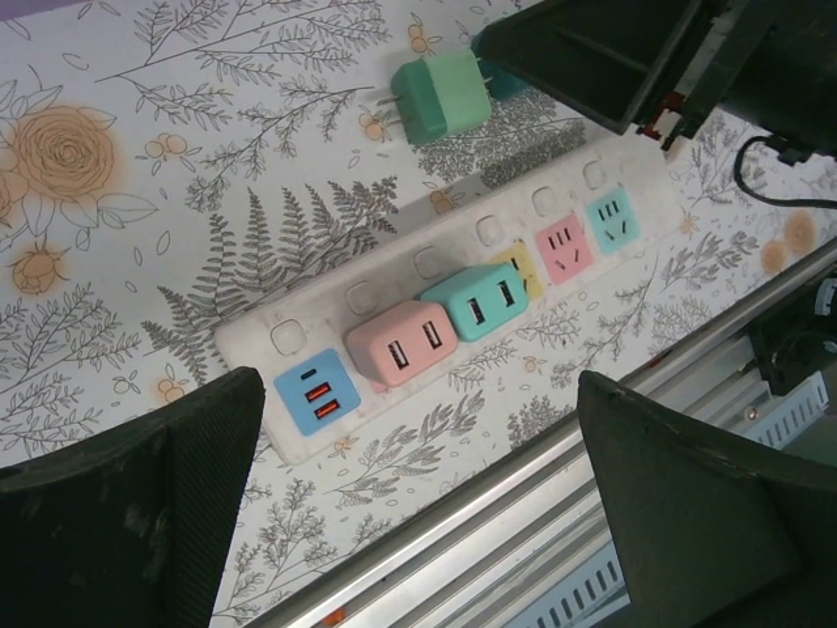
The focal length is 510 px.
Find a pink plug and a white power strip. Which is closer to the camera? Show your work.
Pink plug: at (396, 346), depth ≈ 22.3 cm
White power strip: at (309, 321), depth ≈ 25.3 cm
Compare the depths: 22.3 < 25.3
Closer to the camera: pink plug
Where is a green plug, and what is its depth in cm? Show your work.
Pixel: (440, 88)
Edge pixels: (398, 109), (482, 81)
Span in pixels = √((482 − 398)² + (109 − 81)²) = 89 px
Physical span ≈ 5.0 cm
Distance = focal length × physical span / span in pixels = 510 × 5.0 / 89 = 28.7 cm
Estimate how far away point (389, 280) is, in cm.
26.8
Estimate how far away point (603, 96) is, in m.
0.211
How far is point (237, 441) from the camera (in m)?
0.128
